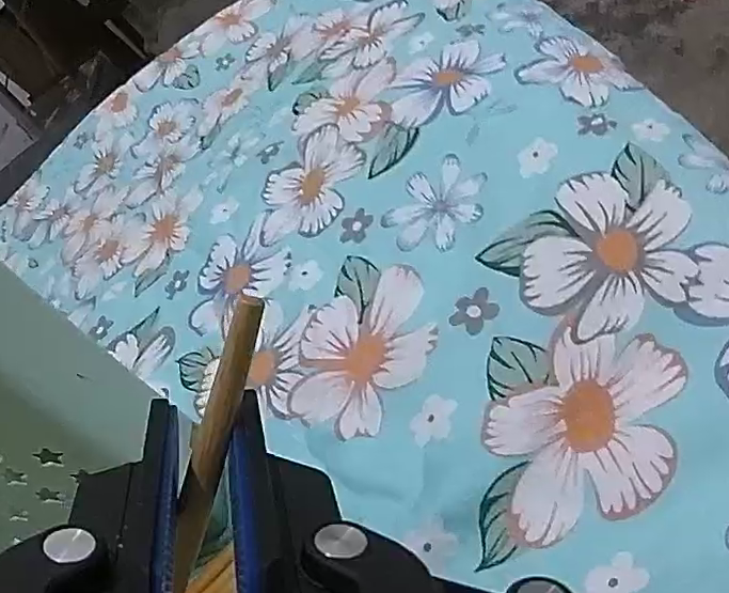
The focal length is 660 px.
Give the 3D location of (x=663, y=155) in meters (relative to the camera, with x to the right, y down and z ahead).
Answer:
(0.123, -0.052, 0.240)

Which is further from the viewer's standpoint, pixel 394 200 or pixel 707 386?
pixel 394 200

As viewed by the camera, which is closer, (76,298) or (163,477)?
(163,477)

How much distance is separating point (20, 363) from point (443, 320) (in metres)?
0.150

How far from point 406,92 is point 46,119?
109.8 centimetres

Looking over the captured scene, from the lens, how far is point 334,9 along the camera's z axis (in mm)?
462

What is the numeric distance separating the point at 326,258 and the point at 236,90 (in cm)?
22.8

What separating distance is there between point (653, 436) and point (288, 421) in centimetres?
14.1

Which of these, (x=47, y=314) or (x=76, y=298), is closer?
(x=47, y=314)

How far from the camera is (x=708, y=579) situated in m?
0.147

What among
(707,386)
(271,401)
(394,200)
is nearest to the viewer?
(707,386)

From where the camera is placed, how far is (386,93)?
347mm

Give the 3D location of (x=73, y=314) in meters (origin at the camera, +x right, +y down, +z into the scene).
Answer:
(-0.185, 0.013, 0.392)

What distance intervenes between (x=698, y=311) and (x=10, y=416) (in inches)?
8.53

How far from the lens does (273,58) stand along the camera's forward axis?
0.464 m

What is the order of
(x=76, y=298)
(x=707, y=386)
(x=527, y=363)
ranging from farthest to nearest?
(x=76, y=298) > (x=527, y=363) > (x=707, y=386)

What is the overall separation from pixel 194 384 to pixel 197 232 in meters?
0.110

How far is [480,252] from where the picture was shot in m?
0.258

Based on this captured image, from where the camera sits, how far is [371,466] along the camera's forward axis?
0.225 meters

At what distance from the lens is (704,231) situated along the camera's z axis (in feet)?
0.680

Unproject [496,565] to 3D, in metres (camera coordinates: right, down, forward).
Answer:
(0.042, 0.078, 0.181)

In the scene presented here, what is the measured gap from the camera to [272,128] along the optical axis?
39.1 centimetres

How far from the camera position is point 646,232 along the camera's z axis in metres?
0.220
